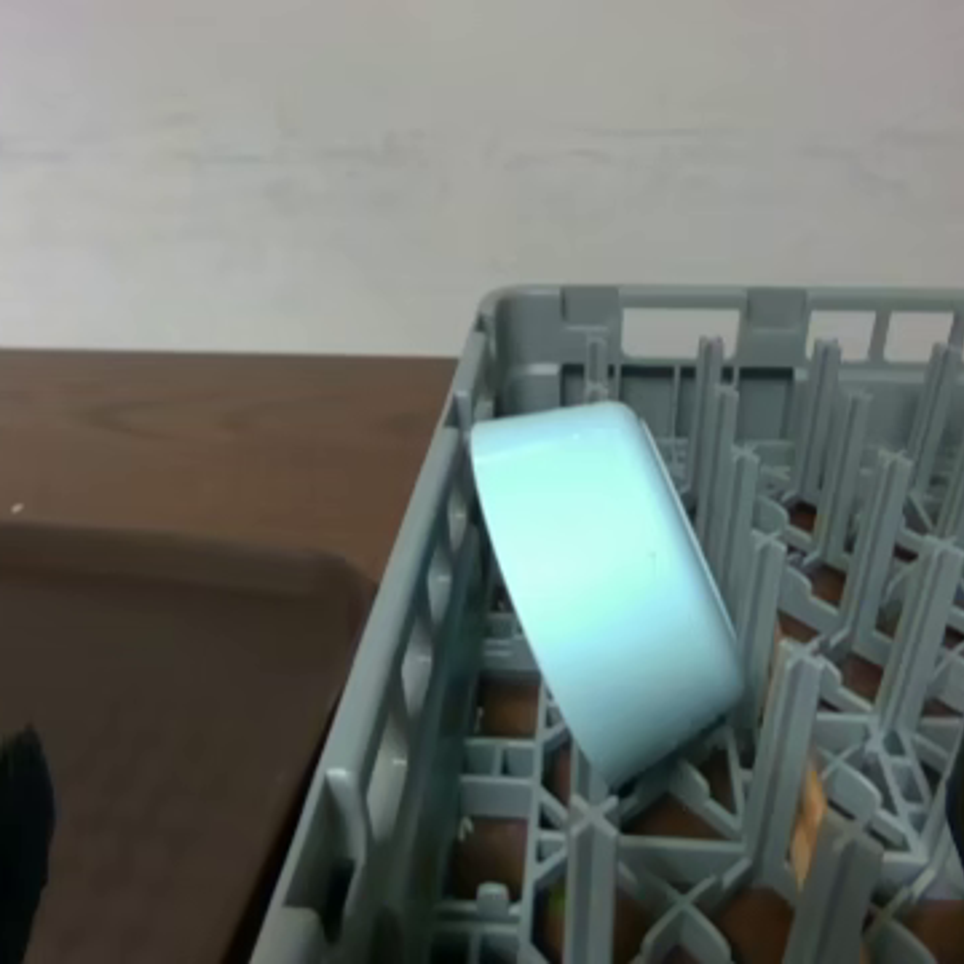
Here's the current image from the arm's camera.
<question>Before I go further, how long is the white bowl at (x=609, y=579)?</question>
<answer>104 millimetres.</answer>
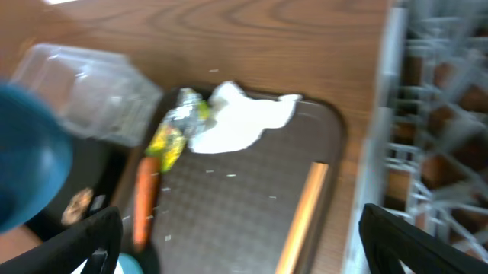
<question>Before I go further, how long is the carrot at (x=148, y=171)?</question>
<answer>134 millimetres.</answer>
